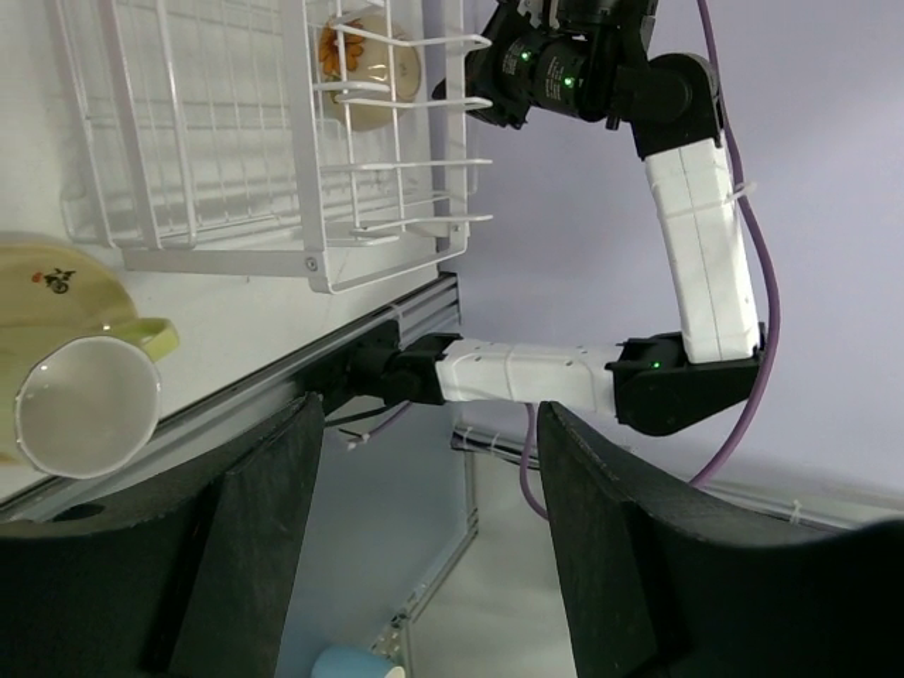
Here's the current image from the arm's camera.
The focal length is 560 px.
How far off is the cup at <79, 389> from whoever took this picture?
Answer: 0.367 metres
To grab the cup at <79, 389>, do I steer left or right?
Answer: left
